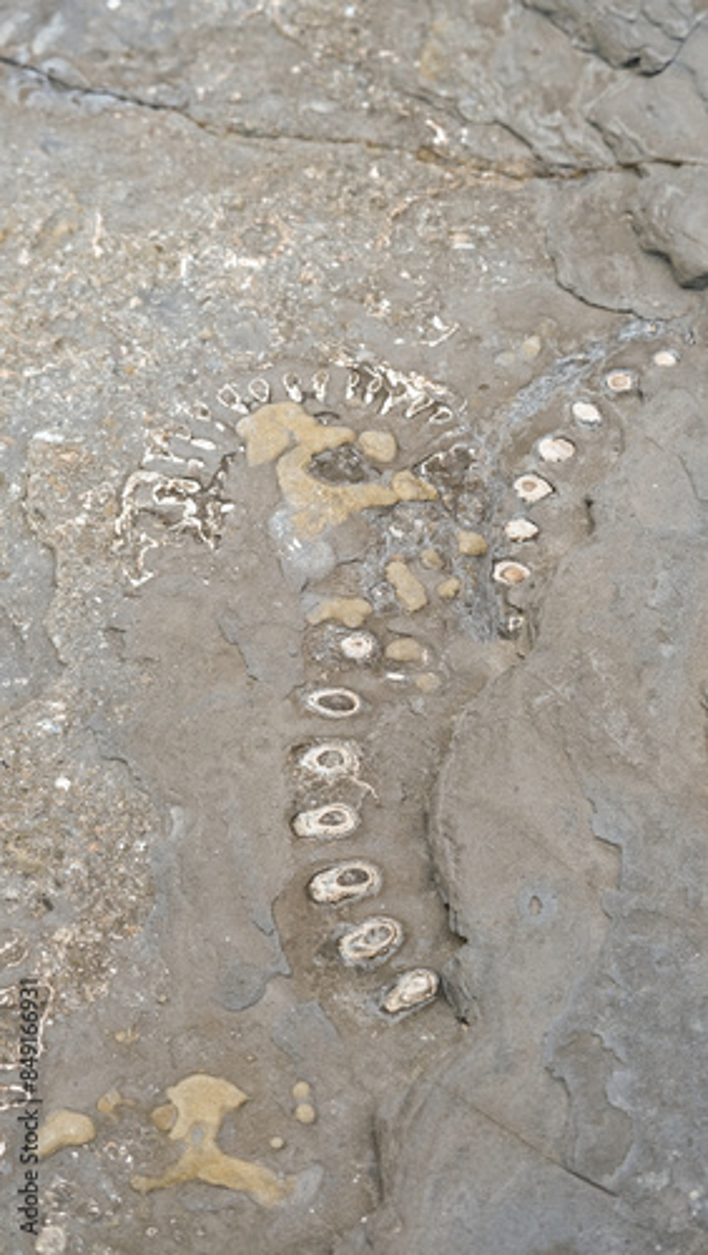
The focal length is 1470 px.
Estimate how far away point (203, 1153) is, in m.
1.911
